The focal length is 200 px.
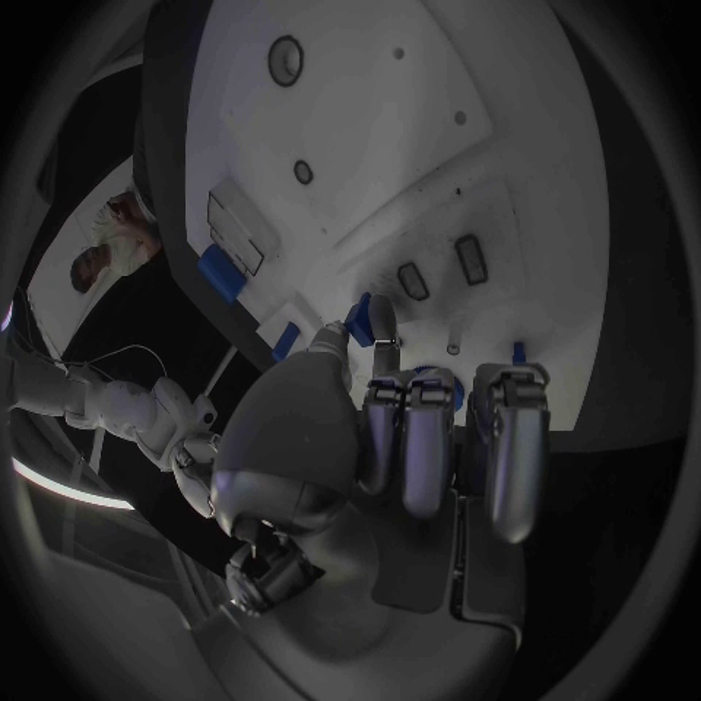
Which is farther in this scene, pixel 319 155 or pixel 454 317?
pixel 454 317

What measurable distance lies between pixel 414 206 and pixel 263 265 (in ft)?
0.533

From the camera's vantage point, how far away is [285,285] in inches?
7.76

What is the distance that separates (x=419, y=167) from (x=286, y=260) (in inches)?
5.29

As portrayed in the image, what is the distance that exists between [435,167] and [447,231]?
2.5 centimetres

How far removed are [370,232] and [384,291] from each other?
0.108 ft

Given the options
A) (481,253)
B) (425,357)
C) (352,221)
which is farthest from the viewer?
(425,357)

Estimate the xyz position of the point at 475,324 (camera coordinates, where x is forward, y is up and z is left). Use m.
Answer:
(0.118, 0.015, -0.080)

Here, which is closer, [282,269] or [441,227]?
[441,227]

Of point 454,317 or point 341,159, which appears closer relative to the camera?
point 341,159

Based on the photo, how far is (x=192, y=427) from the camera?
276 mm

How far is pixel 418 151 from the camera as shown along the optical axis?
0.208 ft

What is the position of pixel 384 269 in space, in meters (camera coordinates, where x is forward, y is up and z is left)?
(0.117, 0.041, -0.018)

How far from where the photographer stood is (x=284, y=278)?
190mm

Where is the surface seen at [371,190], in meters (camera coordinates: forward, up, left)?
(0.086, 0.064, -0.008)

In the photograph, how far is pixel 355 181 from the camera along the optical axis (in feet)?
0.282

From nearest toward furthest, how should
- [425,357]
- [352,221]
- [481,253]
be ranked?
[481,253] < [352,221] < [425,357]

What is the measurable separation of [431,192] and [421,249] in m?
0.024

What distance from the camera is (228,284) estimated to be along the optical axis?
0.206 m

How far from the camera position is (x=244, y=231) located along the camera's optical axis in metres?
0.136

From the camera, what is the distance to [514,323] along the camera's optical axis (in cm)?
9.9

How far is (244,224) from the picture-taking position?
133 millimetres
